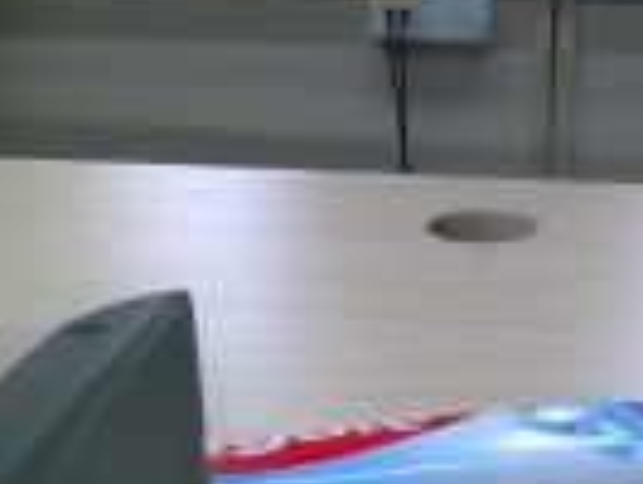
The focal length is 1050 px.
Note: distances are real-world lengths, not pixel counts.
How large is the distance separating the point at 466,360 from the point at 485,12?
116.7cm

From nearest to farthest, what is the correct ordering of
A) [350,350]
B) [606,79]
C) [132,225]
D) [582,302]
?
[350,350]
[582,302]
[132,225]
[606,79]

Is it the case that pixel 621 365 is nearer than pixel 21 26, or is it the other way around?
pixel 621 365

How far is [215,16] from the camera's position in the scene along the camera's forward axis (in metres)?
1.523

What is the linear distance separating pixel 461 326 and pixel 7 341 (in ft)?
0.483

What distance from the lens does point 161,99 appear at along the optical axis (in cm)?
158.1

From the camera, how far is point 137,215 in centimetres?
49.5

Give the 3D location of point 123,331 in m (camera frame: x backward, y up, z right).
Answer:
(-0.092, -0.008, -0.016)

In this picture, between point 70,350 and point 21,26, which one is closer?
point 70,350

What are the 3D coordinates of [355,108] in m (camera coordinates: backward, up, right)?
(-1.515, 0.188, 0.053)

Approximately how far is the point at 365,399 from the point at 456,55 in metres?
1.214

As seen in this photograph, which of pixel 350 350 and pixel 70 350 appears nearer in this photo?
pixel 70 350

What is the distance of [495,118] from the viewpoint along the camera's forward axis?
58.25 inches

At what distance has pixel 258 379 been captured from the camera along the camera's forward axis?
320 millimetres

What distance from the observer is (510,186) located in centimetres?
51.9

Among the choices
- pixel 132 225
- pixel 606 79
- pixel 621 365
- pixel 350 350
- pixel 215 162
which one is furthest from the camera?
pixel 215 162

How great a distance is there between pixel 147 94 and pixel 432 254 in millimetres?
1214

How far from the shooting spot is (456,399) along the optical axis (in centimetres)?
30.0

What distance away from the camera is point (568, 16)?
1.408 m

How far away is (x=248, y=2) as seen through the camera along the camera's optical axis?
1.506m

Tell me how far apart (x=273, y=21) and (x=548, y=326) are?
121.4cm

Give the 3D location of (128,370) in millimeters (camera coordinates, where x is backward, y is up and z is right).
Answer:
(-87, -10, -15)

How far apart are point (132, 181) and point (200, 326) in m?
0.204
